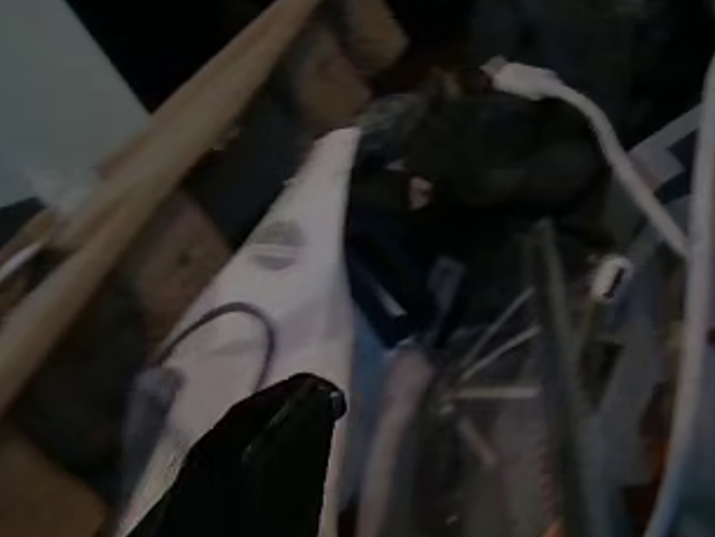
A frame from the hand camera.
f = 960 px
The depth of the spot at pixel (465, 369) is 11 inches.
The spot at pixel (322, 19) is at a depth of 16 inches.
The camera sees the spot at pixel (371, 535) at a depth of 10 inches.
A straight line from the spot at pixel (641, 298) to the spot at pixel (676, 10) would be 5 inches long.
The photo places the spot at pixel (641, 298) at a depth of 9 inches.
